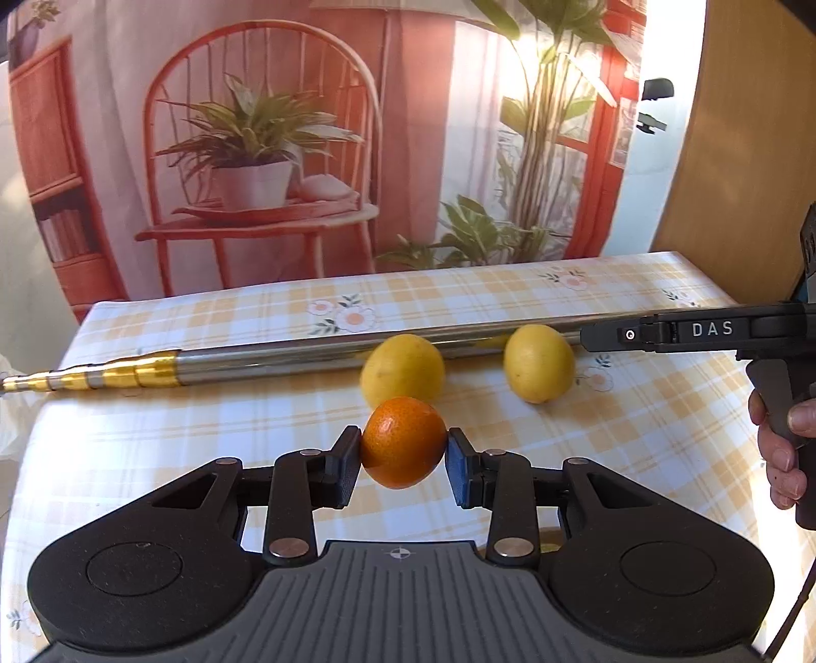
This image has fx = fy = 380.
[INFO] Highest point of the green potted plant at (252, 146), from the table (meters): 0.184
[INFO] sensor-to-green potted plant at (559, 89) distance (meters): 0.512
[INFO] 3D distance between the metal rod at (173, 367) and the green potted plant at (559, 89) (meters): 0.694
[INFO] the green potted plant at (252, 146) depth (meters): 0.529
